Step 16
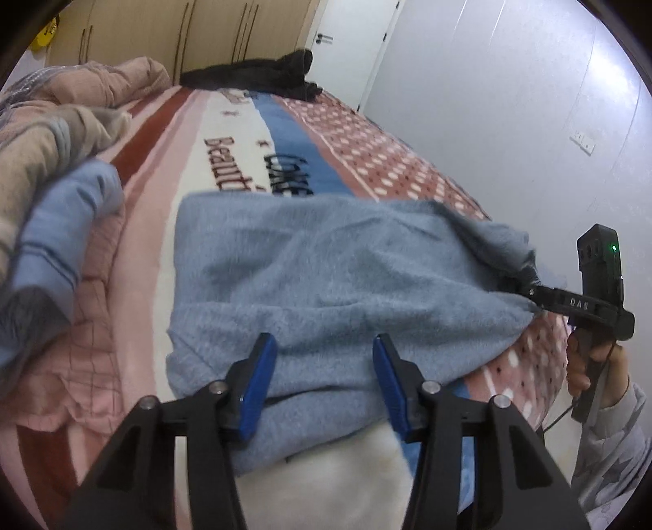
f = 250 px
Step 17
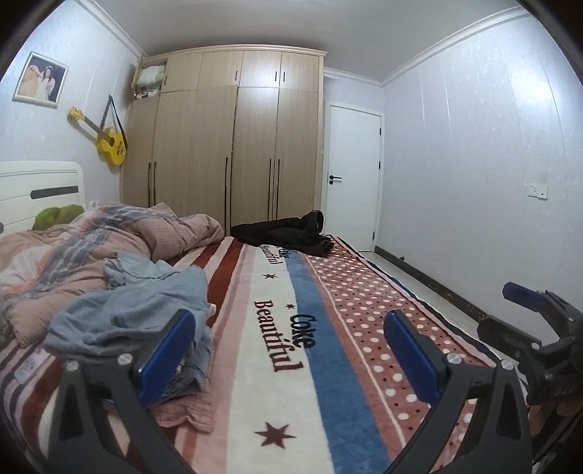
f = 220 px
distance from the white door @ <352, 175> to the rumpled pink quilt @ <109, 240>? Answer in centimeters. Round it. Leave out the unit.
274
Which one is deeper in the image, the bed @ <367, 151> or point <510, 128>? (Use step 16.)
point <510, 128>
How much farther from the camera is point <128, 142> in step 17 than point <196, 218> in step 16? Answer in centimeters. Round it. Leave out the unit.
158
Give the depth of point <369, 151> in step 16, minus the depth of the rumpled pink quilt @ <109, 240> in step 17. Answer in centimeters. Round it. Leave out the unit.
-21
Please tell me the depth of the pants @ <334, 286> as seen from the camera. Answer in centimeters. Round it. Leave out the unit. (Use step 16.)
16
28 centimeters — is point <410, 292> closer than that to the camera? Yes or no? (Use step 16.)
Yes
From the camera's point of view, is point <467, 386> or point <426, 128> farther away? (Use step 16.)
point <426, 128>
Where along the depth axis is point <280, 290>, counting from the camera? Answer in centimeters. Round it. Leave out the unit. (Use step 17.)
71
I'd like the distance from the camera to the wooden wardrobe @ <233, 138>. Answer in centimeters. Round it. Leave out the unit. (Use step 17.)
193
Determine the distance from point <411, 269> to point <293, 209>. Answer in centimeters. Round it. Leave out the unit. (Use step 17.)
145
